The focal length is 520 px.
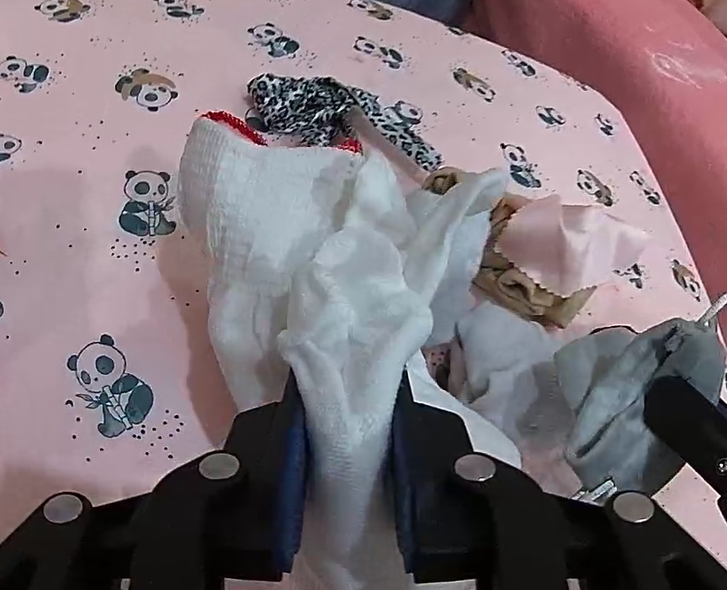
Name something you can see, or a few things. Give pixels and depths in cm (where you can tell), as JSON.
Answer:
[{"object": "pink cloth", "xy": [577, 234], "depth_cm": 21.5}, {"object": "leopard-print band", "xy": [316, 107]}, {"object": "white knit glove", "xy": [291, 259], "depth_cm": 12.4}, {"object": "tan cloth", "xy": [518, 276], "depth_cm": 22.5}]

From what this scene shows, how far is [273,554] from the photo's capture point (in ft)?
0.220

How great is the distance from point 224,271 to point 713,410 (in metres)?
0.144

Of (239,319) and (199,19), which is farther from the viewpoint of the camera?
(199,19)

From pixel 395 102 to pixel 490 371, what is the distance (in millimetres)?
192

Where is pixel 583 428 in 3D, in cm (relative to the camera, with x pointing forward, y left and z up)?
(14.0, -6.5, -4.1)

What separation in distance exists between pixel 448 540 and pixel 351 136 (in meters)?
0.230

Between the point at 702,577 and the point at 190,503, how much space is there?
0.242 feet

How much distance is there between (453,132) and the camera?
0.998 ft

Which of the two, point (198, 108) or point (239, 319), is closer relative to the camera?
point (239, 319)

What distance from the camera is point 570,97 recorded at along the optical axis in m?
0.405

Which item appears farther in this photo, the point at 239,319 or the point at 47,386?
the point at 47,386

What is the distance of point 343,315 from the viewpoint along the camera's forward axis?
0.108 m

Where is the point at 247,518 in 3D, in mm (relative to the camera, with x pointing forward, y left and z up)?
(72, 17, -34)

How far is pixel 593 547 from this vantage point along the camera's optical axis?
66mm

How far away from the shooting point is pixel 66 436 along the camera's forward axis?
0.152 metres

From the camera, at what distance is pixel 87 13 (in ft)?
0.814

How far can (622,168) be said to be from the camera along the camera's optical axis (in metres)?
0.375
